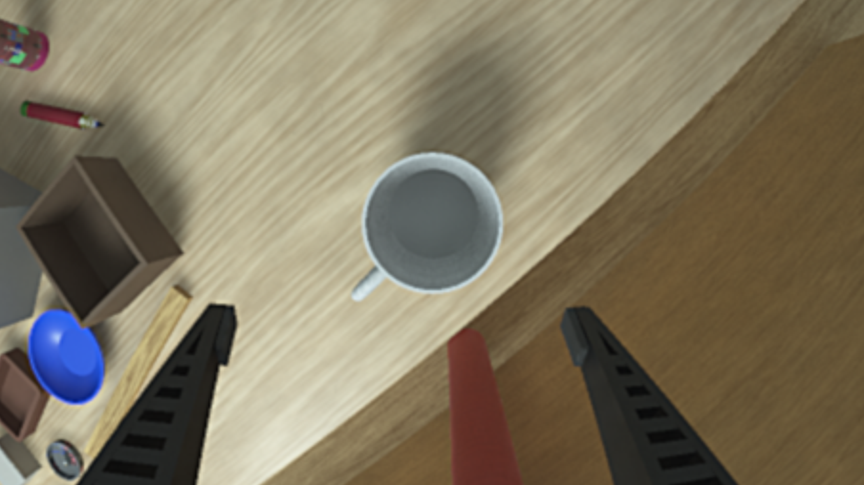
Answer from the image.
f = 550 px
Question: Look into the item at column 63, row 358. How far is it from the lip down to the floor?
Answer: about 1 inch

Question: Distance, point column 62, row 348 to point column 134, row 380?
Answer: about 4 inches

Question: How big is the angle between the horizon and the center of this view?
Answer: about 84 deg

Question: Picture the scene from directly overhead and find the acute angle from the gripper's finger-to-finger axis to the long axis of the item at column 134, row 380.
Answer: about 56 deg

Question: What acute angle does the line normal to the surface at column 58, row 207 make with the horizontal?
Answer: about 0 deg

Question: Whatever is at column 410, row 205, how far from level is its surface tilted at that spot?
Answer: about 0 deg

